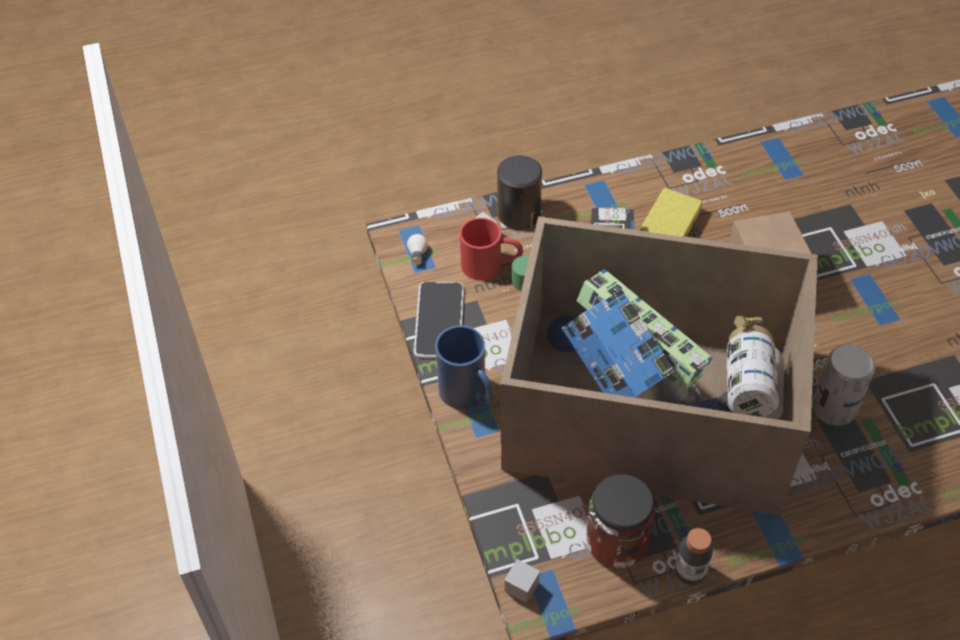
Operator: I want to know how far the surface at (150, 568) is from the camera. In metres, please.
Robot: 2.45
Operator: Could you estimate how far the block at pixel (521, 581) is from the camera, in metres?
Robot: 1.63
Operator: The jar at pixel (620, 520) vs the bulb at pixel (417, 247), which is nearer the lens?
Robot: jar
